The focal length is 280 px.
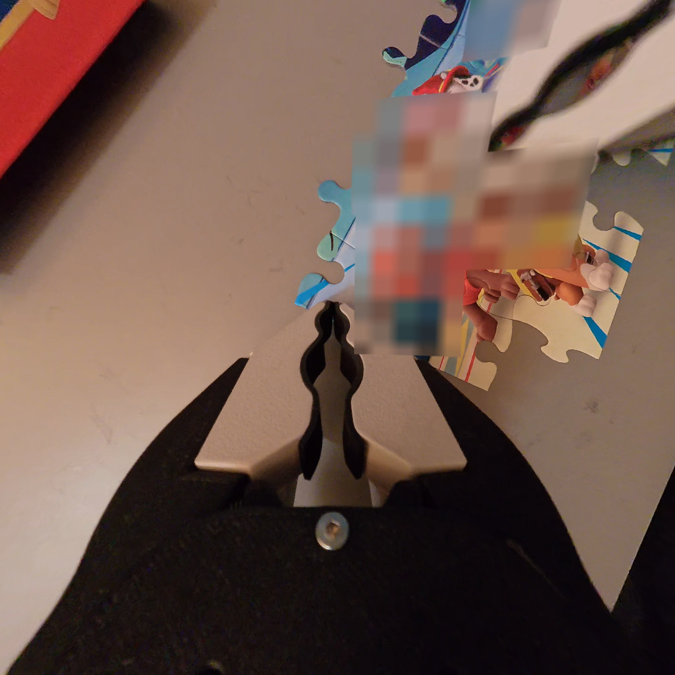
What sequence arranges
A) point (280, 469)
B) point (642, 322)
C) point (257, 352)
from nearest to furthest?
point (280, 469), point (257, 352), point (642, 322)

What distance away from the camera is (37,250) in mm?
141

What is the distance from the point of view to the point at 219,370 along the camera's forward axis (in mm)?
147

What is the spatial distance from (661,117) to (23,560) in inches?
12.51

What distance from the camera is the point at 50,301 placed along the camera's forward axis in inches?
5.51

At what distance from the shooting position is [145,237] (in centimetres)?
14.7

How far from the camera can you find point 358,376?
0.317 ft

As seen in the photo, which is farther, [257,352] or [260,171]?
[260,171]

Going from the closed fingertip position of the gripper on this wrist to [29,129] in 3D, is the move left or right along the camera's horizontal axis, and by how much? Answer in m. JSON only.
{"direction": "left", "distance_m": 0.130}

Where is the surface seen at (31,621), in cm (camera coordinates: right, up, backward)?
(-14.2, -13.2, -13.1)

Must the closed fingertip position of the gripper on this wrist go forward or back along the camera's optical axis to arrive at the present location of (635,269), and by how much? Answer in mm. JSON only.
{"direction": "forward", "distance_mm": 21}

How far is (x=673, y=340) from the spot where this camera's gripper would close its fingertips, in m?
0.208

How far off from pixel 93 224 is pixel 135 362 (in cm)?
7.4

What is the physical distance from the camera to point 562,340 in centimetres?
16.7

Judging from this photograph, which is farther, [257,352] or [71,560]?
[71,560]

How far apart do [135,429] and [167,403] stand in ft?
0.064

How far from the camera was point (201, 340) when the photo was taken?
0.147m

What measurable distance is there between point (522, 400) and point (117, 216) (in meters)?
0.241

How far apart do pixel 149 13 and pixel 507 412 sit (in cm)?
29.4

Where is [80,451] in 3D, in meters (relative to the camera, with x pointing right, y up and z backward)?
(-0.125, -0.055, -0.138)

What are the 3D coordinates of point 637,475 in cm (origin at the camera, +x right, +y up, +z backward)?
(17.6, -8.1, -16.7)

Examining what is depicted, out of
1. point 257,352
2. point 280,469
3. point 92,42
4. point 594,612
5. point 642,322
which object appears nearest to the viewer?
point 594,612

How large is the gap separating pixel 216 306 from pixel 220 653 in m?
0.134

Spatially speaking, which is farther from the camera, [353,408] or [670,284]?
[670,284]

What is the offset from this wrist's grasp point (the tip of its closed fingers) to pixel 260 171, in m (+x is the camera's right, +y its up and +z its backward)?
(-0.042, 0.076, -0.002)

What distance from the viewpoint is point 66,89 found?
0.123m

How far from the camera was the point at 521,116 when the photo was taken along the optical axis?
12.5 cm
